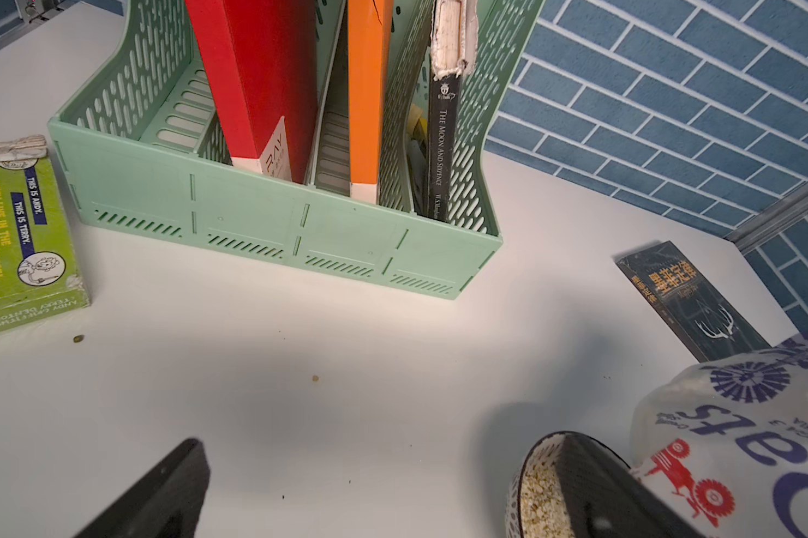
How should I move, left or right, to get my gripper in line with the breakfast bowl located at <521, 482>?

Right.

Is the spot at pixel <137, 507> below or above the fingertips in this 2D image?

Below.

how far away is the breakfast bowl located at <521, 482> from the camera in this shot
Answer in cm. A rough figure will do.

22 centimetres.

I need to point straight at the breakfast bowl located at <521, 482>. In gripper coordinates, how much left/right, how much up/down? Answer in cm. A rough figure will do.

Right: 8 centimetres / down: 14 centimetres.

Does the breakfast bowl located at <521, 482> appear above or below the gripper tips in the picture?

Below.

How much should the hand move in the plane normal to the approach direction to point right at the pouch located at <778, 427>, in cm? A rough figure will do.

Right: 18 centimetres / down: 6 centimetres.

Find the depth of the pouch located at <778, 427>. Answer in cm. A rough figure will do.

16 centimetres.

